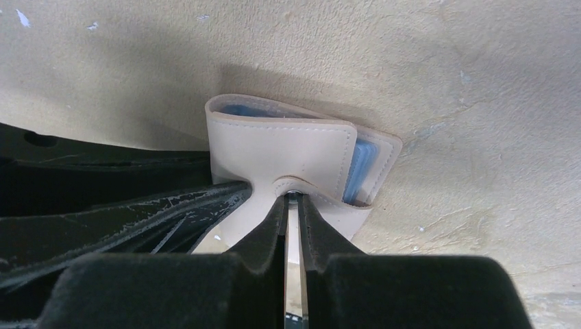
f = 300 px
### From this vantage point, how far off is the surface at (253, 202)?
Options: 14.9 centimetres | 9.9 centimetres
14.9 centimetres

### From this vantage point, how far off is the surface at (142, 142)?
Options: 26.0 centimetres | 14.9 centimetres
14.9 centimetres

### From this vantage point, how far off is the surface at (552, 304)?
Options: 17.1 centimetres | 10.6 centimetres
17.1 centimetres

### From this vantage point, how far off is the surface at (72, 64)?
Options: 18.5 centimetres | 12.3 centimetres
12.3 centimetres

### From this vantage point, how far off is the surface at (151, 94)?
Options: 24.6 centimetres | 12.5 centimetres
12.5 centimetres

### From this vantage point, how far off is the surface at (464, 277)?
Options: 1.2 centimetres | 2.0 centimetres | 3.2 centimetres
3.2 centimetres

